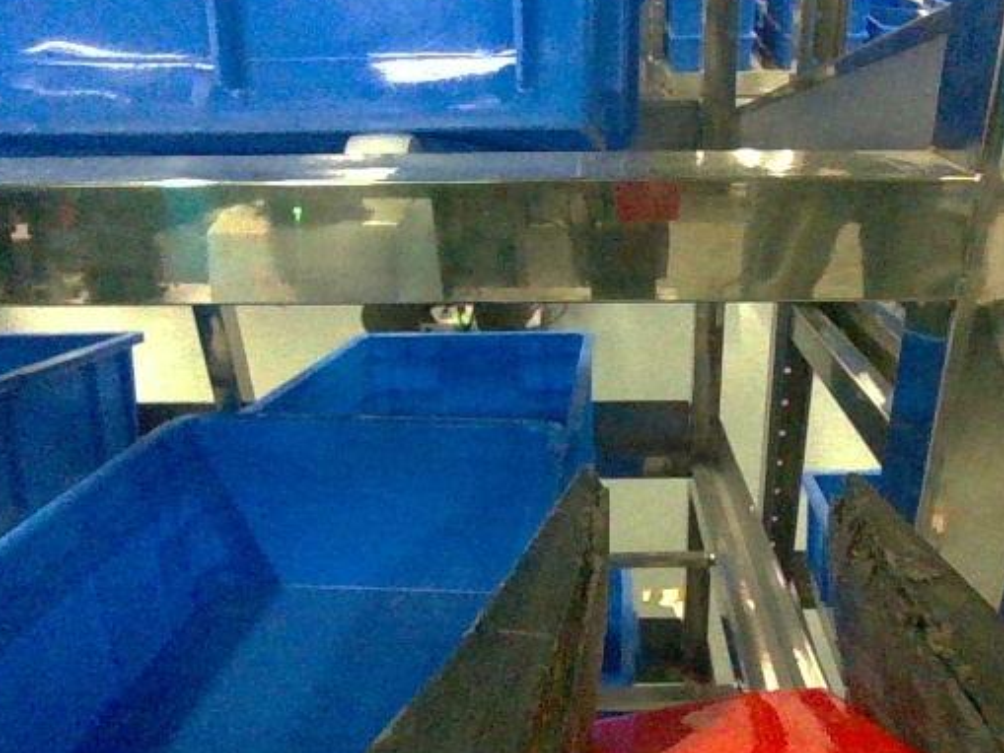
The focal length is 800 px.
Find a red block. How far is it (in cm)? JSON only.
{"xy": [760, 740], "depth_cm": 7.2}
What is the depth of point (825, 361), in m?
0.775
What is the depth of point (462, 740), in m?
0.062
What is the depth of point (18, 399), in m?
0.880
